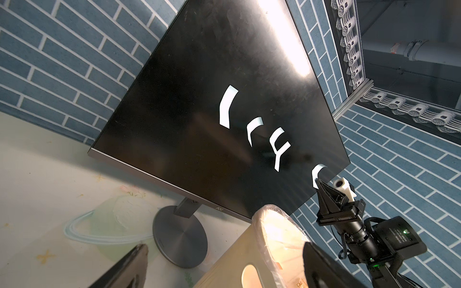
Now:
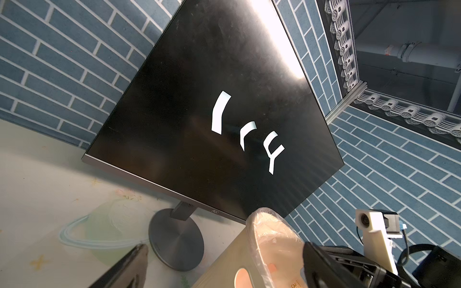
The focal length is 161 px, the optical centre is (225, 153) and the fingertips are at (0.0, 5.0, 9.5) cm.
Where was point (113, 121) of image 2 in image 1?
[119, 115]
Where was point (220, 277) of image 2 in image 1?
[226, 274]
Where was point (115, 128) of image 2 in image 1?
[121, 122]
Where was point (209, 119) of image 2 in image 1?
[216, 114]
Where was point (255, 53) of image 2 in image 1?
[264, 46]
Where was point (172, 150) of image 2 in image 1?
[177, 145]
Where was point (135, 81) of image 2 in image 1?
[142, 75]
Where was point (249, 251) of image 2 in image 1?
[256, 248]
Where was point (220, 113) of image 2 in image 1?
[227, 108]
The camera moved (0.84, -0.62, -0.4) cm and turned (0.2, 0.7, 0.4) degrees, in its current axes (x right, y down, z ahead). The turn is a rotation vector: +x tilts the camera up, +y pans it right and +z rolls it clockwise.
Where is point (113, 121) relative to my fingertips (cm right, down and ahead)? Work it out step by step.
Match in image 1: (119, 115)
Lens distortion: small
With the camera's turn undone = (119, 115) rotated by (-0.2, -0.7, -0.4) degrees = (116, 116)
Shift in y = 116 - 121 = -5 px, too small to triangulate
Estimated depth ~ 24.4 cm
Right of the camera ~ -16.9 cm
Down from the camera ~ -4.6 cm
Offset = (right, down, depth) - fingertips = (-16.9, -4.6, 24.4) - (0.0, 5.0, 9.5) = (-16.9, -9.6, 14.9) cm
Between the fingers? no
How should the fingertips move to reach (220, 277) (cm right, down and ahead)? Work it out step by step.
Match in image 1: (226, 274)
Lens distortion: small
With the camera's turn undone = (226, 274) rotated by (-0.2, -0.7, -0.4) degrees = (225, 275)
Shift in x = 225 - 220 = 5 px, too small to triangulate
Estimated depth ~ 24.8 cm
Right of the camera ~ -0.7 cm
Down from the camera ~ 17.8 cm
Offset = (right, down, depth) - fingertips = (-0.7, 17.8, 24.8) - (0.0, 5.0, 9.5) = (-0.7, 12.8, 15.3) cm
Between the fingers? no
